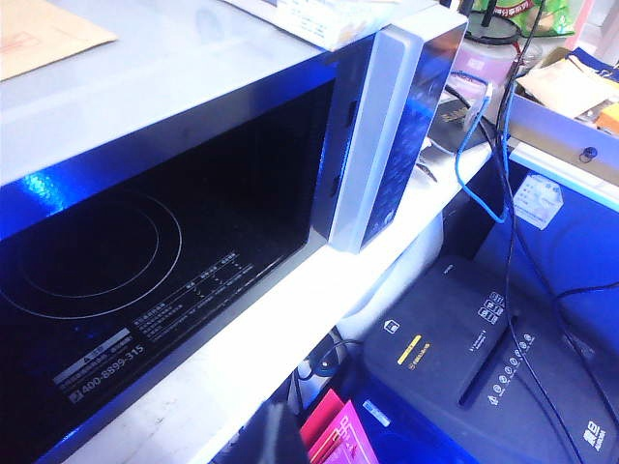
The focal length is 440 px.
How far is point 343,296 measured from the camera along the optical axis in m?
0.49

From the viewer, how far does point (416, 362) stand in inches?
27.62

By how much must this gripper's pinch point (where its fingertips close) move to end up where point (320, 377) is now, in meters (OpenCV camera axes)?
(0.014, 0.217, 0.679)

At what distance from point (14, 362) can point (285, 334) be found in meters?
0.23

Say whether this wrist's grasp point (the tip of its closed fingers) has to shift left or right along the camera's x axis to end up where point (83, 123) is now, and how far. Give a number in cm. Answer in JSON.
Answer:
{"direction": "left", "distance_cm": 9.3}

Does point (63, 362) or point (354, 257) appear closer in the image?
point (63, 362)

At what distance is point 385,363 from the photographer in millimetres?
693

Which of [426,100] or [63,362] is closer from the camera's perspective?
[63,362]

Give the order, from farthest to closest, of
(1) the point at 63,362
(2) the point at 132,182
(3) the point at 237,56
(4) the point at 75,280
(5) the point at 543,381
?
(5) the point at 543,381 > (2) the point at 132,182 > (4) the point at 75,280 > (1) the point at 63,362 > (3) the point at 237,56

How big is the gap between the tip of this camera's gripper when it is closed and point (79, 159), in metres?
0.14

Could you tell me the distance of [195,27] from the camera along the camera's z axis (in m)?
0.27

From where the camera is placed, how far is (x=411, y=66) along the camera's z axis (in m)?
0.33

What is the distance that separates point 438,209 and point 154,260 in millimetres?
396

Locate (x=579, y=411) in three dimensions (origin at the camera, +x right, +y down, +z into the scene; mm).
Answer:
(408, 278, 685)

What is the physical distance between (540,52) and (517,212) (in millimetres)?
335

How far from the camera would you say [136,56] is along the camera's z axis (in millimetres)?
236

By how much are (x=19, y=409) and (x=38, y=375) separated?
1.00 inches

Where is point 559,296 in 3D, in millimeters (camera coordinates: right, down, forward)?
(433, 113, 791)

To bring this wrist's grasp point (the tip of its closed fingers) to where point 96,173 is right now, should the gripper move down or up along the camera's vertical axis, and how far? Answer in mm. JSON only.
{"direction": "up", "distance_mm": 64}

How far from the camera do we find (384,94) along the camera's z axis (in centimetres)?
34.7

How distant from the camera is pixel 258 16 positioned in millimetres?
292

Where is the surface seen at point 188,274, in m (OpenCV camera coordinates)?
(-0.119, 0.038, 0.404)

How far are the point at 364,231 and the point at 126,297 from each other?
23.7cm

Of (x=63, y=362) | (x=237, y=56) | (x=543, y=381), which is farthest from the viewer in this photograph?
(x=543, y=381)

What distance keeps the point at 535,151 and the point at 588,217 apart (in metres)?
0.13

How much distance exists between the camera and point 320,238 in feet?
1.61
